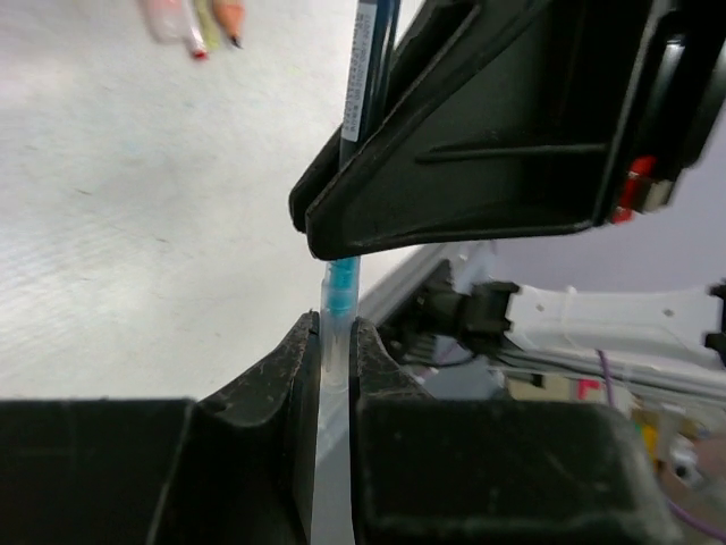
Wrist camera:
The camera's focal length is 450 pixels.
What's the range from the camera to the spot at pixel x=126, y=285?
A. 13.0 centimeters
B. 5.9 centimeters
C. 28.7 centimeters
C. 28.7 centimeters

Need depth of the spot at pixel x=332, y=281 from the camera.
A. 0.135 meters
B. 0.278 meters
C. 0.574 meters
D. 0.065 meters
A. 0.135 meters

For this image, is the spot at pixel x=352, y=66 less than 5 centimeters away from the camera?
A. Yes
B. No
B. No

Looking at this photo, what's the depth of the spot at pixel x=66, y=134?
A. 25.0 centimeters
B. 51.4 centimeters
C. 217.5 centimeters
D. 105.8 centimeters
A. 25.0 centimeters

